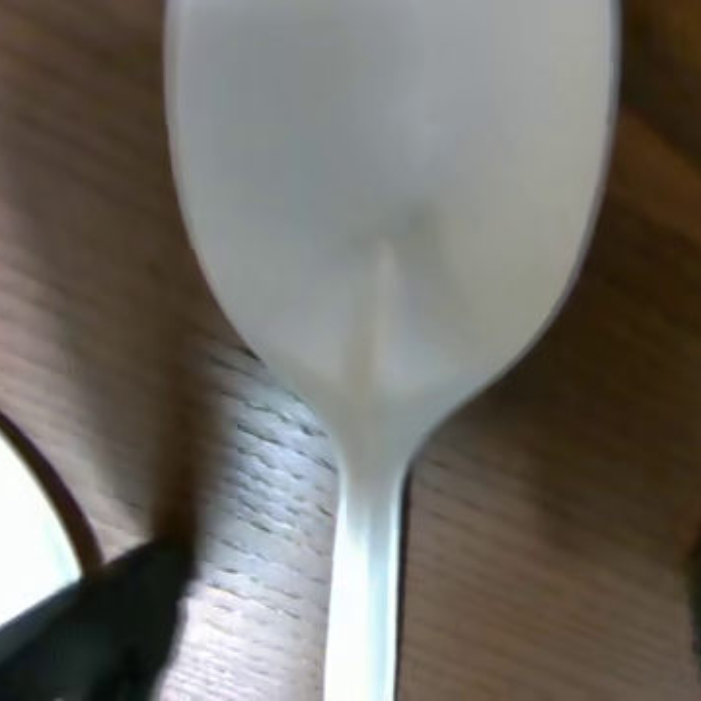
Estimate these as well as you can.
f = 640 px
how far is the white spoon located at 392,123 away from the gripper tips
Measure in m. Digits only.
0.065

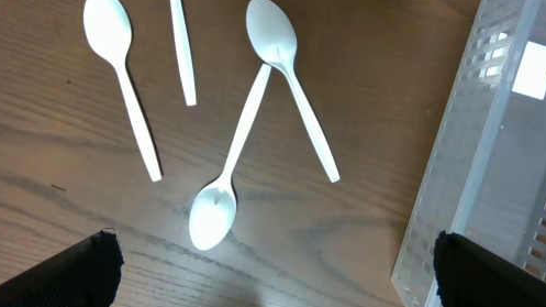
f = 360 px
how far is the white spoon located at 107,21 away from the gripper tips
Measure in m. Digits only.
0.269

